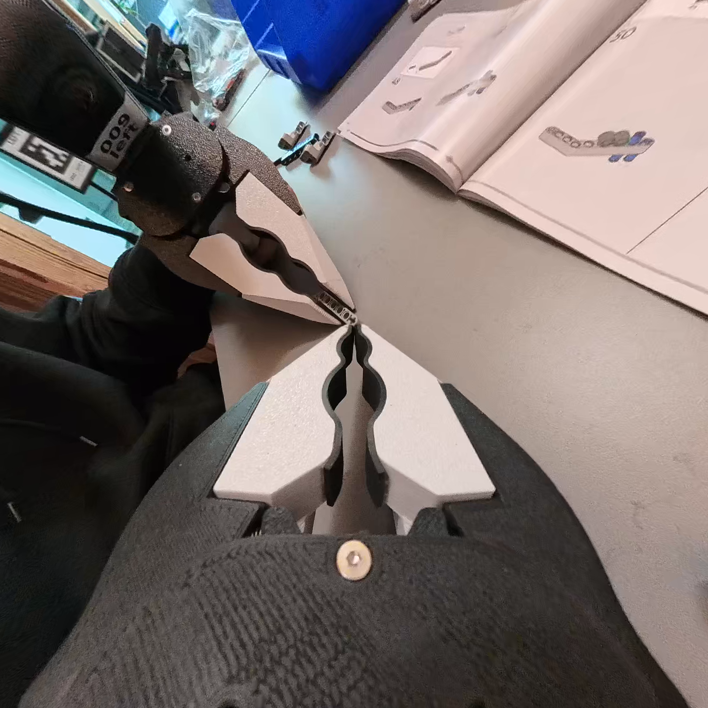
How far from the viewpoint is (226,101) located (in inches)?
25.58

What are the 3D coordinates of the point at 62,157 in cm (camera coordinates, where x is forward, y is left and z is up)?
(140.4, 137.6, 93.0)

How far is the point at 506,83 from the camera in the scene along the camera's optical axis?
0.523 feet

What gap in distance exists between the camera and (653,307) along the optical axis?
0.108m

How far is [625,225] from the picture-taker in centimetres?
12.1

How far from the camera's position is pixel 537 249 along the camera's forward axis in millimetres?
140

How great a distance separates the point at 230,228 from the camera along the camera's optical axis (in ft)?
0.682

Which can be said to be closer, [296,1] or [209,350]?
[296,1]

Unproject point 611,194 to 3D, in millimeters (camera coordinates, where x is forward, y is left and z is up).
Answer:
(127, -110, 68)

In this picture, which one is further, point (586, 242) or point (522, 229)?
point (522, 229)

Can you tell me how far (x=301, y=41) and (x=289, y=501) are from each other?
17.00 inches

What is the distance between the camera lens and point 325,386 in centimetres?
9.4

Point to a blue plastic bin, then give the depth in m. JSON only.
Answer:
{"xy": [318, 38], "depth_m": 0.311}

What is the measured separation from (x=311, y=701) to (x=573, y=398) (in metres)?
0.118

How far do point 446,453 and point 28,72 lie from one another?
0.610 feet

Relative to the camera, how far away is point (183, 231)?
186 millimetres

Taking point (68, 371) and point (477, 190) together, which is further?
point (68, 371)

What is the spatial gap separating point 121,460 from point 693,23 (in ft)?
1.326
